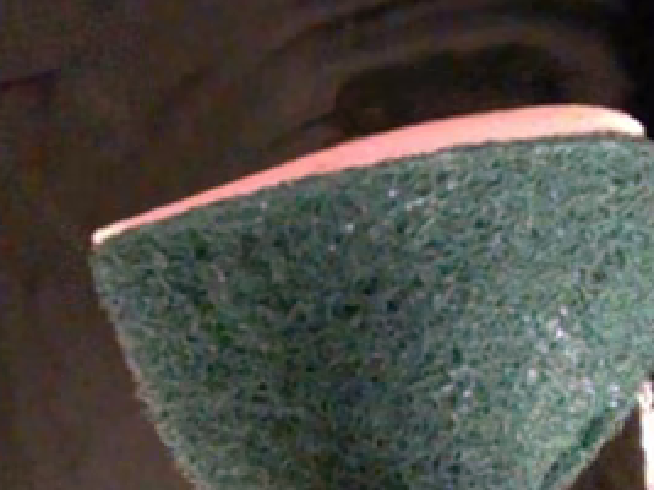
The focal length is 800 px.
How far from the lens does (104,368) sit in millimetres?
170

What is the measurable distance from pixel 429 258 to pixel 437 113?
84mm

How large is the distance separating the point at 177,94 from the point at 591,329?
104mm

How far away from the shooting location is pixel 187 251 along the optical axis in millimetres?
77

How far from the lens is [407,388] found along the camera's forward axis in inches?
2.85

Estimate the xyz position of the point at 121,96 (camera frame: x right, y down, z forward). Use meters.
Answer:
(-0.038, -0.028, 0.160)

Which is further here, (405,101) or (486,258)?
(405,101)

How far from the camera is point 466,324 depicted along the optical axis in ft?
0.236

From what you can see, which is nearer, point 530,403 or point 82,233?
point 530,403

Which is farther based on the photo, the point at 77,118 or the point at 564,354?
the point at 77,118

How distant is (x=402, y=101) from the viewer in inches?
5.94

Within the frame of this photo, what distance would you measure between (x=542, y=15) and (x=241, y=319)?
9.7 centimetres

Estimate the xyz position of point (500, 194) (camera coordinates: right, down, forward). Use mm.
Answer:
(16, -5, 72)

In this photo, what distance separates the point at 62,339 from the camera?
6.69 inches

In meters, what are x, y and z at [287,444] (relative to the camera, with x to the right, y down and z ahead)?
(-0.003, 0.019, 0.076)

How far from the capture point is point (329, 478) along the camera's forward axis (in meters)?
0.075

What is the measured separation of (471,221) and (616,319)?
2.0 centimetres

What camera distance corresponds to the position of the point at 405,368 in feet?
0.237

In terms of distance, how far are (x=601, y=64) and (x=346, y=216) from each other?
3.67 inches

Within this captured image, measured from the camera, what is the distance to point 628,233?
0.077 meters
